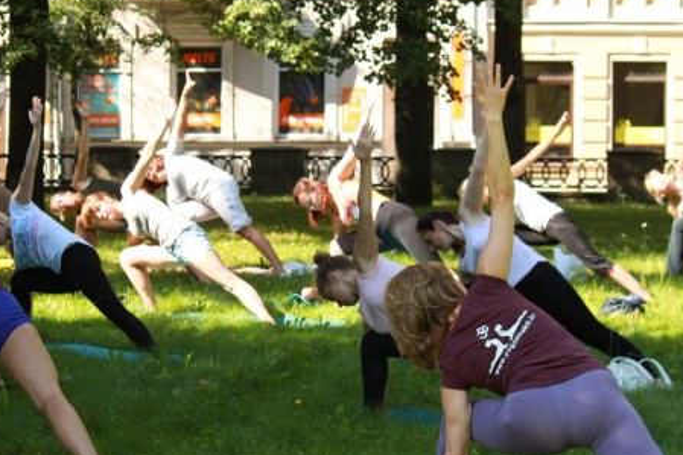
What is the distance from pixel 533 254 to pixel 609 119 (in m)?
30.0

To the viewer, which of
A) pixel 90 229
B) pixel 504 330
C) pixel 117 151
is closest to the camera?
pixel 504 330

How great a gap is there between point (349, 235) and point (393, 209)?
7.23 ft

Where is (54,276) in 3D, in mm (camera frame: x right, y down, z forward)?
(-1966, 332, 10944)

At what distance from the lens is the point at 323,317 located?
12.9 metres

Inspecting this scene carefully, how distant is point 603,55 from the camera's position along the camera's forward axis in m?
39.4

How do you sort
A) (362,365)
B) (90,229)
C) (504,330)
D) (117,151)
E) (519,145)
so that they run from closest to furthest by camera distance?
(504,330), (362,365), (90,229), (519,145), (117,151)

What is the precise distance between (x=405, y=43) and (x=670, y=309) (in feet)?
34.1

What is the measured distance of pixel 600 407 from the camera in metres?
5.71

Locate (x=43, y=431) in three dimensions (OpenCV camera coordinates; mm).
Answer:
(-1625, 1111, 8696)

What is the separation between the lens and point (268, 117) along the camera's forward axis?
40.7 m

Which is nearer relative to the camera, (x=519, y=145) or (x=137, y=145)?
(x=519, y=145)

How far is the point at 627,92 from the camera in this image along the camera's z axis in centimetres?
3979

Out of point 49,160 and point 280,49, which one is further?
point 49,160

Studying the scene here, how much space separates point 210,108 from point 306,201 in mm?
27447

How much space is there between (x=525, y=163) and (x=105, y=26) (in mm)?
17916

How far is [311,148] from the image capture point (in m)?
39.7

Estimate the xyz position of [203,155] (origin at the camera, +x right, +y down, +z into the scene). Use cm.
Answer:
(-334, -173, 3879)

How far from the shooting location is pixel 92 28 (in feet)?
91.2

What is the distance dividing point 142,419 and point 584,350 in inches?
145

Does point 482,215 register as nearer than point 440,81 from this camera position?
Yes

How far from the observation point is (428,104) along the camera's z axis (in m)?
27.4

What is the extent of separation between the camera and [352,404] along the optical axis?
9.39 m
